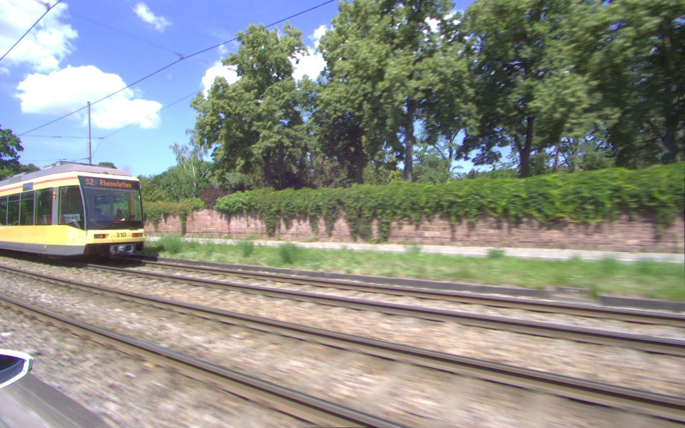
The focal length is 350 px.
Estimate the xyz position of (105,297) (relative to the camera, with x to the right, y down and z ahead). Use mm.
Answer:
(-4976, 1544, 7331)

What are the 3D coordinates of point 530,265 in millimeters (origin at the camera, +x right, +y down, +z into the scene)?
(4603, 1052, 8608)

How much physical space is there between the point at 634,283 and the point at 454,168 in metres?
43.6

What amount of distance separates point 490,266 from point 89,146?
36.4m

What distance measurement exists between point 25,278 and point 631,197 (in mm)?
19007

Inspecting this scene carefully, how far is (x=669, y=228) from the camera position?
38.0 feet

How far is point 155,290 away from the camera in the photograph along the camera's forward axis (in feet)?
25.8

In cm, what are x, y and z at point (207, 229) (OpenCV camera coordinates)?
(-932, 62, 2417)

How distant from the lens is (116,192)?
48.3 feet

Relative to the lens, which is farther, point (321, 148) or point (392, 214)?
point (321, 148)

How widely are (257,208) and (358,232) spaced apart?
690cm

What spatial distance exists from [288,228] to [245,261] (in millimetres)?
9014

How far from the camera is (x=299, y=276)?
948cm

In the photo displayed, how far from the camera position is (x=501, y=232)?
46.9ft

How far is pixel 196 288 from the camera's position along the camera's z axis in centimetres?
781

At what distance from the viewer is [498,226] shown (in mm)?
14336

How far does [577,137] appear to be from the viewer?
521 inches

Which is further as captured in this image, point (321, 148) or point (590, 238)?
point (321, 148)

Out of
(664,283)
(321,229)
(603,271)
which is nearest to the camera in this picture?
(664,283)

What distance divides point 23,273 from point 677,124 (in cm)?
2484

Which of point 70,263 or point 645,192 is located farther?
point 70,263

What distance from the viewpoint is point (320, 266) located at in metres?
9.70

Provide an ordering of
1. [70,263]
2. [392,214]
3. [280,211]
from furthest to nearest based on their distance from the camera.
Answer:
[280,211] → [392,214] → [70,263]
